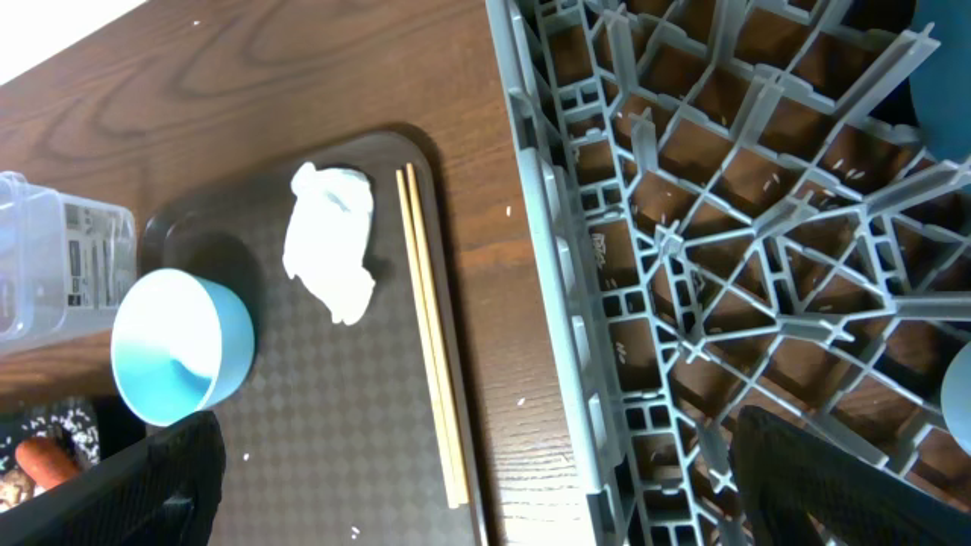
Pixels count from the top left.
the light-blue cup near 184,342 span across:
12.0 centimeters.
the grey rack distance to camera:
28.5 centimeters.
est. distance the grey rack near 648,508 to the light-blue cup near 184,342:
39.0 centimeters.
